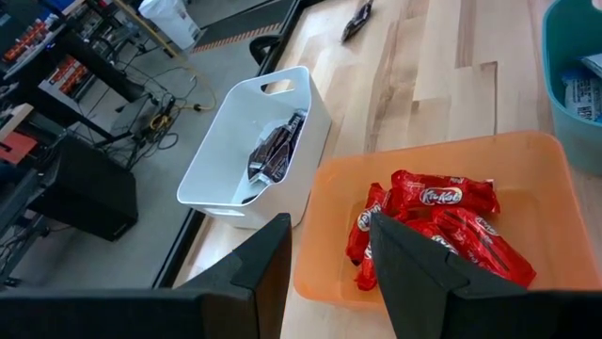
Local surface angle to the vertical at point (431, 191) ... 71 deg
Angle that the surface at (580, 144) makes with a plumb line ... 13 deg
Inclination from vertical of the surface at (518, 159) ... 6 deg
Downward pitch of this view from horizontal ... 43 deg
